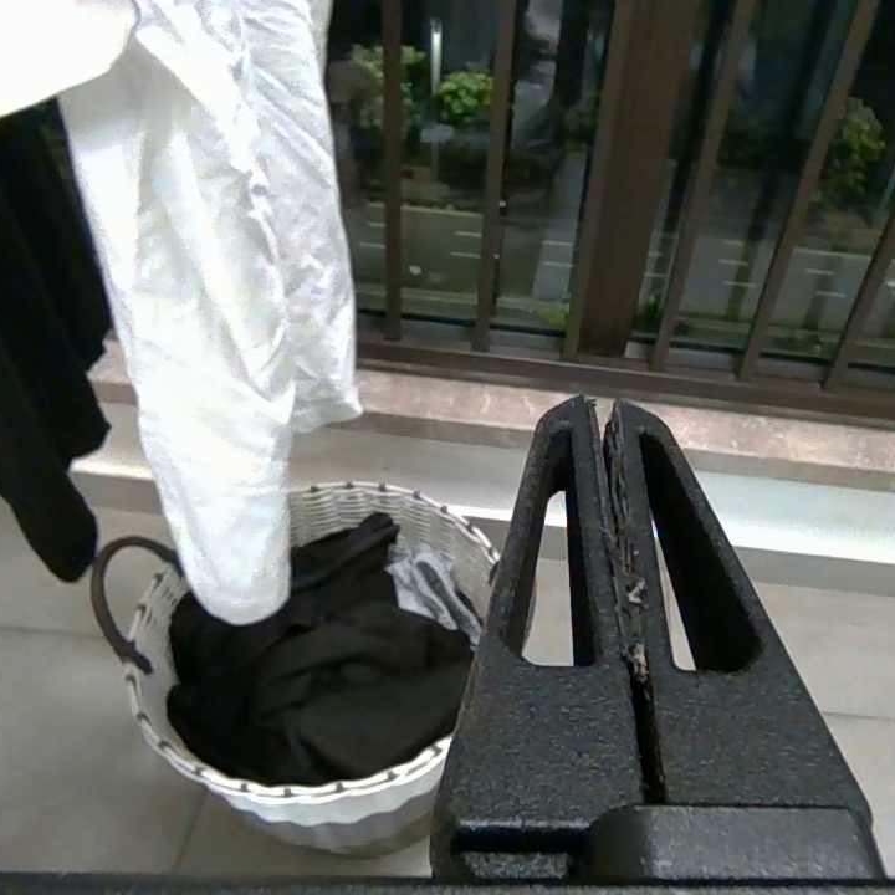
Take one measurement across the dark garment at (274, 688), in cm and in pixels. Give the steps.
Actual size ≈ 25.8 cm
Opposite edges: (178, 731), (430, 619)
Apparent size = √((430 − 178)² + (731 − 619)²) = 276 px
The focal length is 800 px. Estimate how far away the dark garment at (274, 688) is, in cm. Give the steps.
Distance from the camera = focal length × actual size / apparent size = 800 × 25.8 / 276 = 74.8 cm
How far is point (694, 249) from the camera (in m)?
1.047
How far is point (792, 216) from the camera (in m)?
0.995
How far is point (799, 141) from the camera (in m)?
0.947
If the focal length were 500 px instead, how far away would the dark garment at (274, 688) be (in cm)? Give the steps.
Distance from the camera = focal length × actual size / apparent size = 500 × 25.8 / 276 = 46.7 cm
